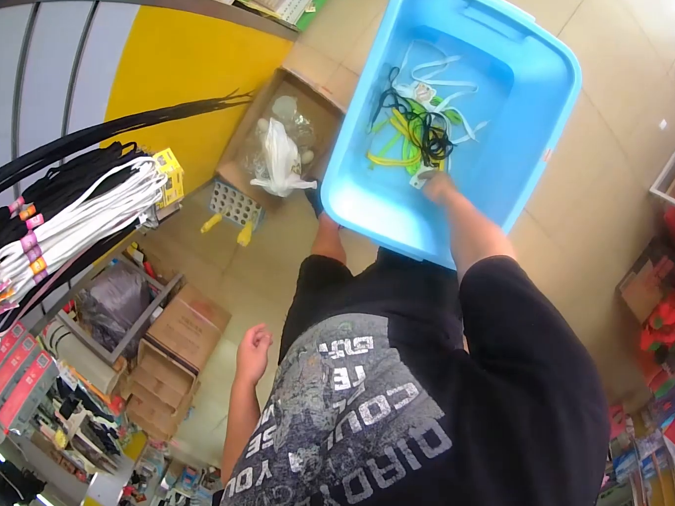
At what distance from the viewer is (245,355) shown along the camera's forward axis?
1.836ft

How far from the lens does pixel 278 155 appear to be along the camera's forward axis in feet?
3.392

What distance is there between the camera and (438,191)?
58.8 cm

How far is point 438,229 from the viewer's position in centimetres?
62.1

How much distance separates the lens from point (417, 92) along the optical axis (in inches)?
23.72

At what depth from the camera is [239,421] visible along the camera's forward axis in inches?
18.98

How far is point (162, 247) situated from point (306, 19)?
5.084ft

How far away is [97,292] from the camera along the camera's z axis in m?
1.454

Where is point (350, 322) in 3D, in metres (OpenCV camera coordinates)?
(0.019, 0.099, 0.420)

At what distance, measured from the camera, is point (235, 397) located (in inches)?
19.77

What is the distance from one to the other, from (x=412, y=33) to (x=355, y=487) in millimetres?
752

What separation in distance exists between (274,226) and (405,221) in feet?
2.815

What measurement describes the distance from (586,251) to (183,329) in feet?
9.020

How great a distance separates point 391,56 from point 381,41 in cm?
23.5

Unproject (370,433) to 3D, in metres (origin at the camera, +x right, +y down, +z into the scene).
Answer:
(0.026, 0.144, 0.210)

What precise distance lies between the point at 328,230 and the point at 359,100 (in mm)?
765

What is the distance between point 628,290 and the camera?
1.193m

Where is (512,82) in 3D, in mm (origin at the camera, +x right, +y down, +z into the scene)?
(411, -400, 539)
